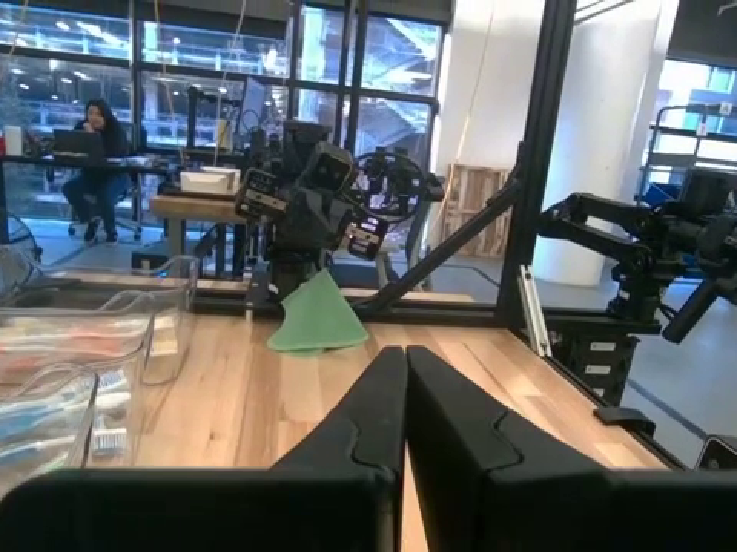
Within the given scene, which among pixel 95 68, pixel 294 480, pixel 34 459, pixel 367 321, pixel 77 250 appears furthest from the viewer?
pixel 95 68

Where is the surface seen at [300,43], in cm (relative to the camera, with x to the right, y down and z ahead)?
(-51.8, -176.8, 377.5)

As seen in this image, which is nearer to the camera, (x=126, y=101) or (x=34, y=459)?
(x=34, y=459)

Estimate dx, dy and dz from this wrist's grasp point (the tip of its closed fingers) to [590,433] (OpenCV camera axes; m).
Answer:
(0.221, 0.143, 0.404)

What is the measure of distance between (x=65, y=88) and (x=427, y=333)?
169.29 inches

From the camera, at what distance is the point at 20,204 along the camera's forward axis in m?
3.667

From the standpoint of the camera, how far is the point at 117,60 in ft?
12.650

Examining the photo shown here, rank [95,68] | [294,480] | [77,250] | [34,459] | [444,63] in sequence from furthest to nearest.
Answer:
[444,63] > [95,68] > [77,250] > [34,459] > [294,480]

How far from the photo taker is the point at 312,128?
63.3cm

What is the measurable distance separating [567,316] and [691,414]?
2.189 meters

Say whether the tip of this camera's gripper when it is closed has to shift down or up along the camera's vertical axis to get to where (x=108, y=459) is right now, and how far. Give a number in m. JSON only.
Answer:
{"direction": "down", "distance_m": 0.126}

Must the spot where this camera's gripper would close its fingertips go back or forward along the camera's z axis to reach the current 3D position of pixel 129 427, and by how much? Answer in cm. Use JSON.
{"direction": "forward", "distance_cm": 31.2}

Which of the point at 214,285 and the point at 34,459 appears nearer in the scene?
the point at 34,459

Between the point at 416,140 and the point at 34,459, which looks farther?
the point at 416,140

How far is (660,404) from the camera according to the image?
2.487 metres

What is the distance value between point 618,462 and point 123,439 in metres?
0.446

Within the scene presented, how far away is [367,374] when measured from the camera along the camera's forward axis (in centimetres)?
8.8

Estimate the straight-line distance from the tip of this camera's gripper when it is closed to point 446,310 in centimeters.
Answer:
72.9

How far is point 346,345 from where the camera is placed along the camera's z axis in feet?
2.217

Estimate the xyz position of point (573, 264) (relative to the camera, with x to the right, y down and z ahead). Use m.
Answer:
(1.773, -0.100, 4.299)

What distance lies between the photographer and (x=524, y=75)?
14.239 ft

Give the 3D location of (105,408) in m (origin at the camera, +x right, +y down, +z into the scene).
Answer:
(-0.222, 0.112, 0.414)

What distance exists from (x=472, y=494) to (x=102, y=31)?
15.441ft

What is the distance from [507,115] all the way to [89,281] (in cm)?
426.3

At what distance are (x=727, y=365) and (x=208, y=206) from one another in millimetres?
3338

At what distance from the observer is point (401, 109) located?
4455mm

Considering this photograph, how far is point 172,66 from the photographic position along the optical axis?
12.555 ft
